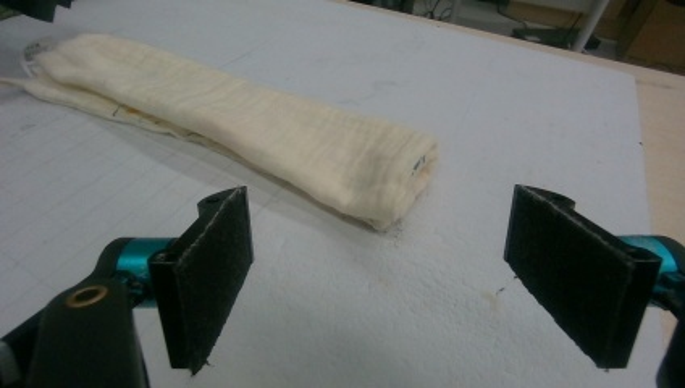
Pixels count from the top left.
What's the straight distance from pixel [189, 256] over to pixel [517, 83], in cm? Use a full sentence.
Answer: Taking depth into account, pixel [189, 256] and pixel [517, 83] are 32.5 centimetres apart.
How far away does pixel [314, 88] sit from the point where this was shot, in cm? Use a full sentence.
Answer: Pixel [314, 88] sits 29.0 centimetres from the camera.
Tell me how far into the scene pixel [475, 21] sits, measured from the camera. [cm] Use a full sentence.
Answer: The distance from the camera to pixel [475, 21] is 220.2 centimetres.
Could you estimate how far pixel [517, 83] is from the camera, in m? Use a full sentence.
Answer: Along the camera's viewing axis, pixel [517, 83] is 0.311 metres out.
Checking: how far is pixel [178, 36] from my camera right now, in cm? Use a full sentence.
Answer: In camera coordinates, pixel [178, 36] has a depth of 35.2 centimetres.
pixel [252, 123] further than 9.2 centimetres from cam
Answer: Yes.
